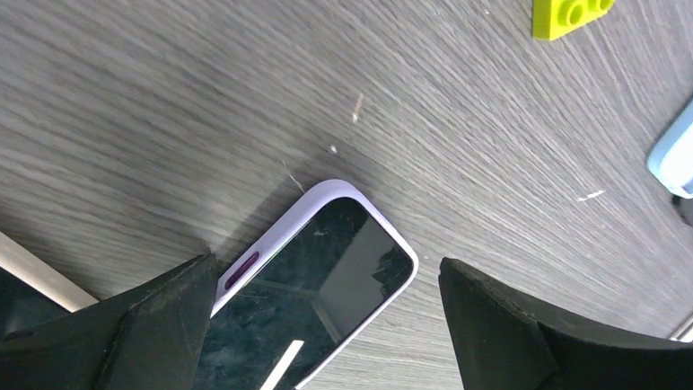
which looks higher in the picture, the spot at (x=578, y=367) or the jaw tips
the jaw tips
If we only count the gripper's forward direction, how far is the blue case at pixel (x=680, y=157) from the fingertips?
12.1 centimetres
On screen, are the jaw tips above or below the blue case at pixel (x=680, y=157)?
below
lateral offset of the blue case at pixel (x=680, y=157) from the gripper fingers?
right: 24.6 centimetres
